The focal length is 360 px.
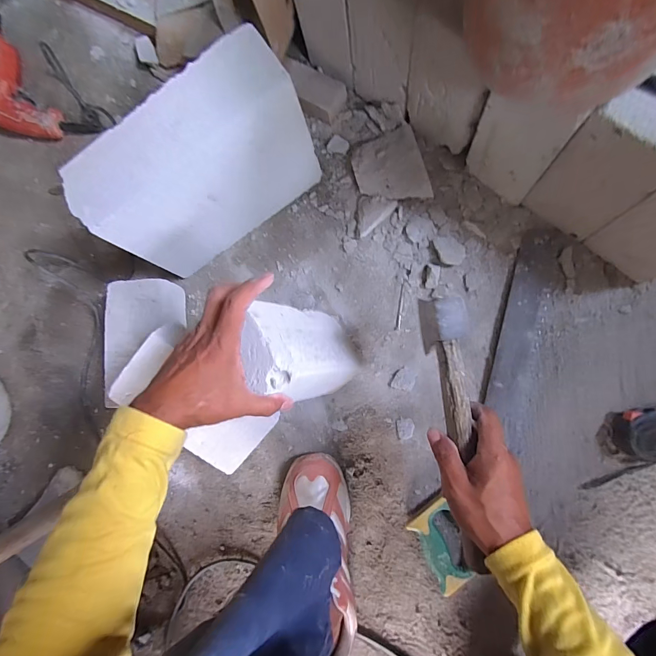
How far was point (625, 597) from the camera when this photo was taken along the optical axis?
48.0cm

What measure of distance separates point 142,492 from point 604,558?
60.8 cm

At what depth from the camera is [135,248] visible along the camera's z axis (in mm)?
503

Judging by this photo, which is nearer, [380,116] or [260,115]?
[260,115]

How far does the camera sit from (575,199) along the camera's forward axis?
1.577 feet

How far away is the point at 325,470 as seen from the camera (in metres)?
0.519

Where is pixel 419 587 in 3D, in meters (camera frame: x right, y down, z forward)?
(0.140, 0.396, 0.522)

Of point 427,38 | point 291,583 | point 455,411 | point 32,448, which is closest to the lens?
point 291,583

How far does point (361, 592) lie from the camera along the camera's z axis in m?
0.533

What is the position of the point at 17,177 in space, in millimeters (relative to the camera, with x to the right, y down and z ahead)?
(-575, -274, 689)

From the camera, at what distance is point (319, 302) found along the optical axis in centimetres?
58.9

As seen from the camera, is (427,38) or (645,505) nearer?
(427,38)

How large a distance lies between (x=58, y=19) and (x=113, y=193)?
1.839 ft

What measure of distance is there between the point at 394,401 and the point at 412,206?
30.5cm

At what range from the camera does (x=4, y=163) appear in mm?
697

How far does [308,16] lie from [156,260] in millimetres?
422

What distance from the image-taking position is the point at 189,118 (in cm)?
44.6

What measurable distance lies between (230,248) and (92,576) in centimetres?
48.6

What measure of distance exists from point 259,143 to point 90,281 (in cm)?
41.9

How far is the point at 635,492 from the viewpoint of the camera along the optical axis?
1.622ft

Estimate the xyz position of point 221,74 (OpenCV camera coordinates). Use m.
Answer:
(-0.121, -0.282, 0.433)

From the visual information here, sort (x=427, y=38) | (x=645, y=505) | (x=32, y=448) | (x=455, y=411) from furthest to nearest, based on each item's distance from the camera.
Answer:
(x=32, y=448) → (x=645, y=505) → (x=427, y=38) → (x=455, y=411)
